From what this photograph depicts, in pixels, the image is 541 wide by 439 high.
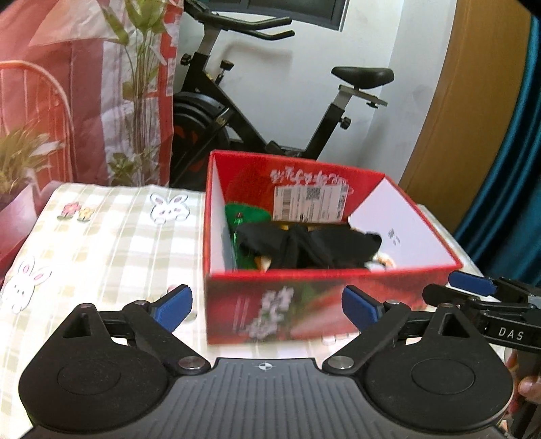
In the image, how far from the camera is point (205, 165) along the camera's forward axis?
1.099m

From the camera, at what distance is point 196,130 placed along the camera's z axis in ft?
3.249

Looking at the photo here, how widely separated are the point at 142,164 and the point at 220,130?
0.370m

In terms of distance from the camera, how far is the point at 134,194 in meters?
0.454

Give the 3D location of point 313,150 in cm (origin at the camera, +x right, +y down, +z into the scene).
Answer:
(20.2, -32.7, 101.2)

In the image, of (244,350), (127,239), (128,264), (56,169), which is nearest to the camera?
(244,350)

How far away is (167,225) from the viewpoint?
0.400 meters

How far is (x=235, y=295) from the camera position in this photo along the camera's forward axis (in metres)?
0.200

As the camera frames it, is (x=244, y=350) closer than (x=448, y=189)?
Yes

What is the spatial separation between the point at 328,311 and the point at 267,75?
1189 mm

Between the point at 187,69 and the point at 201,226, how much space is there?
2.741 feet

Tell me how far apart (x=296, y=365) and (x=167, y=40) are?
36.88 inches

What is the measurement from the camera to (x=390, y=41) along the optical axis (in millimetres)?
870

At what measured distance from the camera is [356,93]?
0.841m

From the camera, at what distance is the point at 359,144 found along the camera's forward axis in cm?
124.3

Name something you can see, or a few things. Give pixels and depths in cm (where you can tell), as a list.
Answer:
- white wall (287, 101): 115.2 cm
- red box (333, 272)

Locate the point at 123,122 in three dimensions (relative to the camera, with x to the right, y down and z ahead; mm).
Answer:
(-410, -307, 598)

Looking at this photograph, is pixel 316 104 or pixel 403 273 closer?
pixel 403 273
